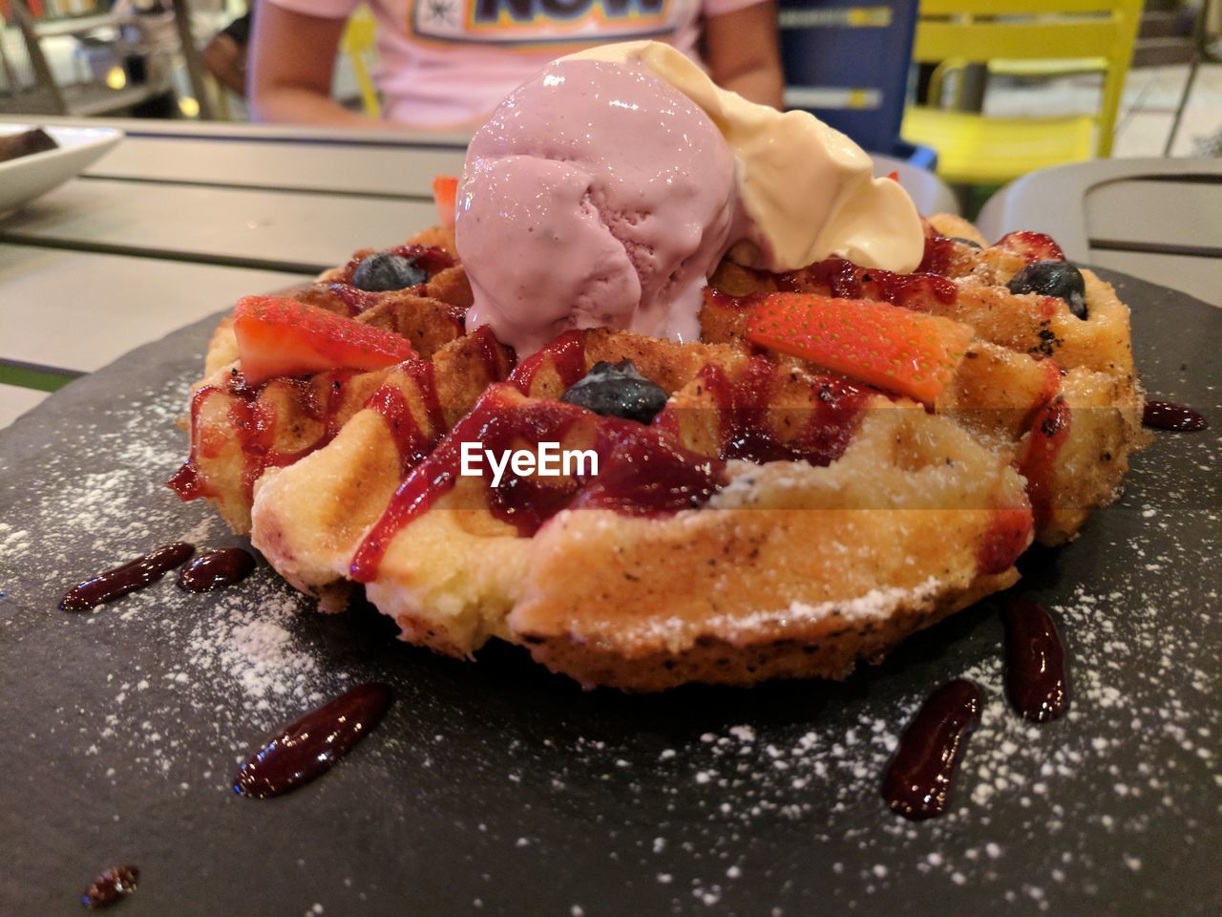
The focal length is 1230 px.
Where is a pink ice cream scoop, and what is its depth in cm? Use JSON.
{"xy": [593, 206], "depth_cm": 21.4}
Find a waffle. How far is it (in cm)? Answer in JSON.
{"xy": [690, 488], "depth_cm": 18.4}
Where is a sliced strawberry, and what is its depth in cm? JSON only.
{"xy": [864, 340], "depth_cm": 20.8}
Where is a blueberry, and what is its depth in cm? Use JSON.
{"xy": [618, 393], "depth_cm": 20.5}
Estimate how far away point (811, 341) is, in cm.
21.4
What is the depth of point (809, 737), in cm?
18.0
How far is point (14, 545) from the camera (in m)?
0.230
